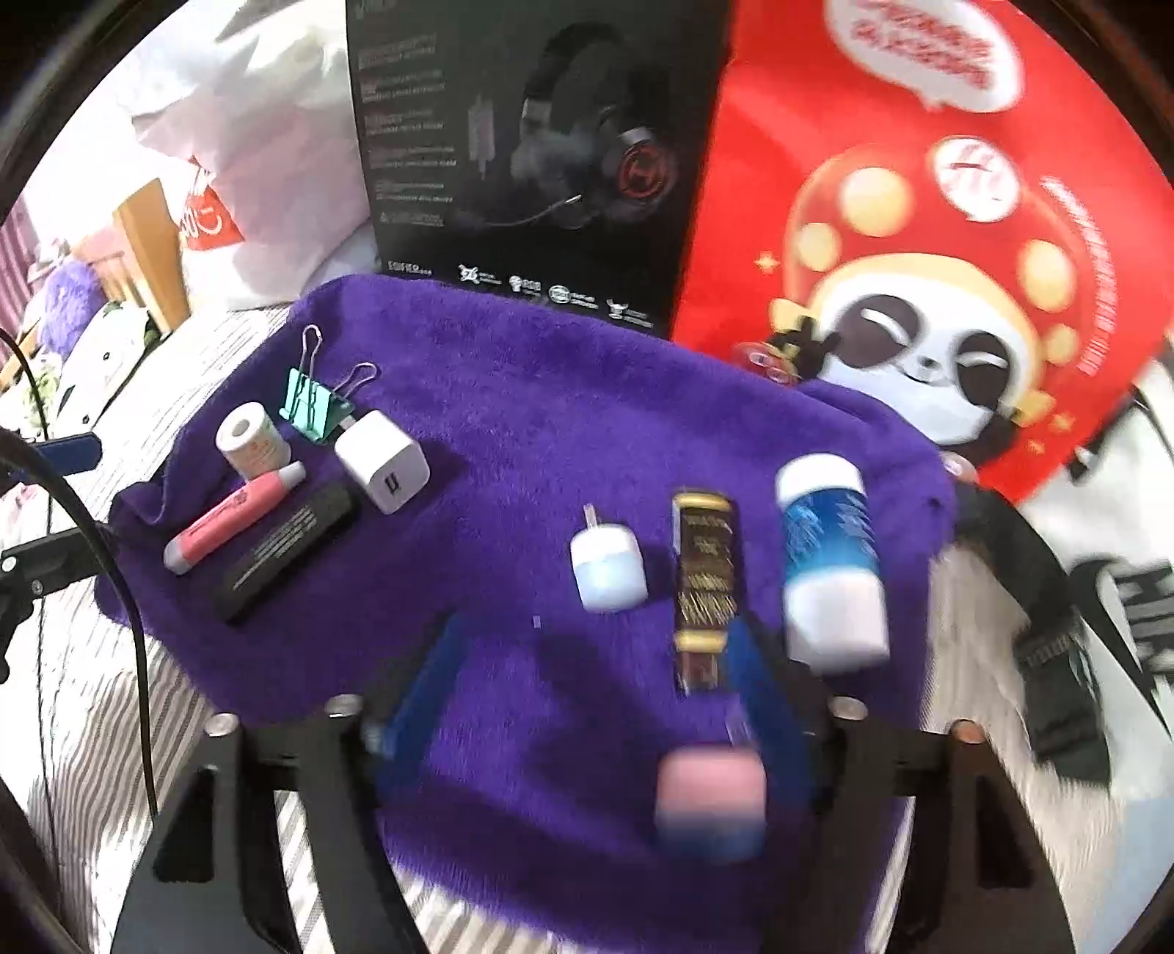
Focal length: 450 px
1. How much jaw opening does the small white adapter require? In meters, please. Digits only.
0.023
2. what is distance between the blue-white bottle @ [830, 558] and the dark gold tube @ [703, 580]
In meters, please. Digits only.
0.045
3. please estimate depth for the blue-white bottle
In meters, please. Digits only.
0.134
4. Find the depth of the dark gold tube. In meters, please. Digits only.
0.153
